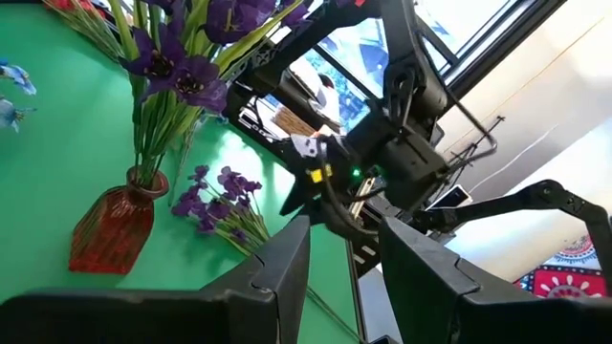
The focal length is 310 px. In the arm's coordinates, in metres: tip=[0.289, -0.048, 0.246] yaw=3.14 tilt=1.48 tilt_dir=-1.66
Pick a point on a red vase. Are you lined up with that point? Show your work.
Red vase: at (111, 232)
Going straight down, the gripper lands: below the image
Offset right in the image ≈ -0.073 m
Offset up in the image ≈ 0.130 m
Image right, in the arm's axes = (cos(yaw), sin(yaw)) = (cos(3.14), sin(3.14)) = (-1.000, 0.002)
Image up, in the arm's axes = (-sin(yaw), cos(yaw)) = (-0.002, -1.000)
Move = offset right * image right + offset up * image up = -0.073 * (-1.000, 0.002) + 0.130 * (-0.002, -1.000) = (0.073, -0.130) m
Goal = tip + move = (0.289, -0.048) + (0.073, -0.130) = (0.362, -0.178) m
Distance to move = sqrt(0.073^2 + (-0.130)^2) = 0.149 m
Lined up (within 0.02 m)? 0.149 >= 0.02, so no
